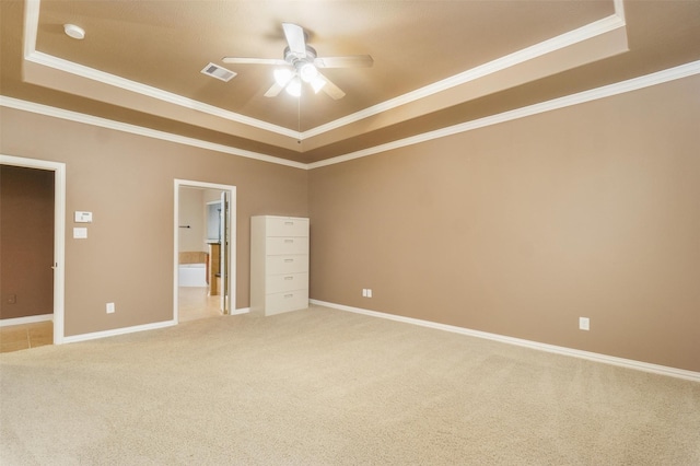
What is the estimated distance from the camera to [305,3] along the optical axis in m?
2.33

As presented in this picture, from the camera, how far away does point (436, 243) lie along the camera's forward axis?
4.23m

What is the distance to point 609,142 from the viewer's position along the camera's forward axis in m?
3.02

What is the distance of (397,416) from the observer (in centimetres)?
212

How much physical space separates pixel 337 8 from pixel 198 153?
305 centimetres

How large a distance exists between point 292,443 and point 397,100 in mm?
3502

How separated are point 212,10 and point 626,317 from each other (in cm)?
421

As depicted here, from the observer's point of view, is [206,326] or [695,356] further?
[206,326]

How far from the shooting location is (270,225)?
4875 mm

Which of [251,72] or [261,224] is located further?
[261,224]

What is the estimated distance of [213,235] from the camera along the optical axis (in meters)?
8.98

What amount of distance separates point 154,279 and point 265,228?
5.08 feet

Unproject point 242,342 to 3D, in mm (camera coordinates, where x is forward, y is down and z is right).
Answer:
(3600, 1201, -1177)

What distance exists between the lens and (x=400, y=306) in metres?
4.59

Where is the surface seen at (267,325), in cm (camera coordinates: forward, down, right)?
(432, 121, -108)

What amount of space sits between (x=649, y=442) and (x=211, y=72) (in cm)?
434

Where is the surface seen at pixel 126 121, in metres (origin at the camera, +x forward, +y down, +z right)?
(3.88, -1.31, -2.64)

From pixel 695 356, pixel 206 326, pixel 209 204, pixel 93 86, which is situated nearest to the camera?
pixel 695 356

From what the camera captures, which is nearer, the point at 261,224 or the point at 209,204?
the point at 261,224

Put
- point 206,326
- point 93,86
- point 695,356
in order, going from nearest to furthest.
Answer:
1. point 695,356
2. point 93,86
3. point 206,326

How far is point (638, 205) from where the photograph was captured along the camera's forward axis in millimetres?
2875

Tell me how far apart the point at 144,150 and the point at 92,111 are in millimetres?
676

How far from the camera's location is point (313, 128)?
487 centimetres
